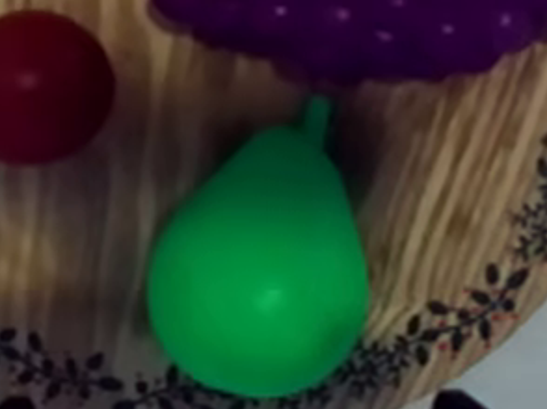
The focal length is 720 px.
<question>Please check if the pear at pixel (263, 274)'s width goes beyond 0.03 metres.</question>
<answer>Yep</answer>
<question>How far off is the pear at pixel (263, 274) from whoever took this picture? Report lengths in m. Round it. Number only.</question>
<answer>0.21</answer>
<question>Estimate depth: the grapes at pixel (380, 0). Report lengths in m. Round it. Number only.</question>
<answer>0.19</answer>
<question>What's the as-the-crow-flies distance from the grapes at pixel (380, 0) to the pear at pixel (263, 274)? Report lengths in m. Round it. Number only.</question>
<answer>0.09</answer>
